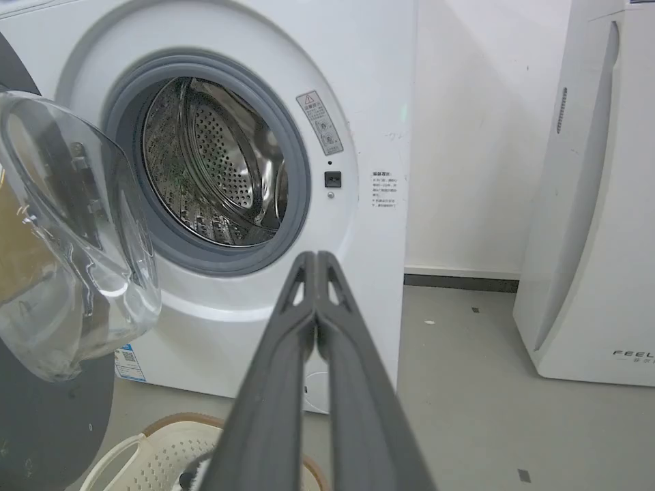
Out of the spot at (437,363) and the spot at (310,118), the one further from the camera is the spot at (437,363).
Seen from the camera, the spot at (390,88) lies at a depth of 370 millimeters.
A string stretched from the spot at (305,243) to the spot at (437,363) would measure 488 millimeters.
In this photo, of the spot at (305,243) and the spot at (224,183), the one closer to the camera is the spot at (305,243).
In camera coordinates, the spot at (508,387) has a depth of 715 millimeters.
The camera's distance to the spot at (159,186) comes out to 603 millimeters.
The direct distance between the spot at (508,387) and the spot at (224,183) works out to 828 millimeters.
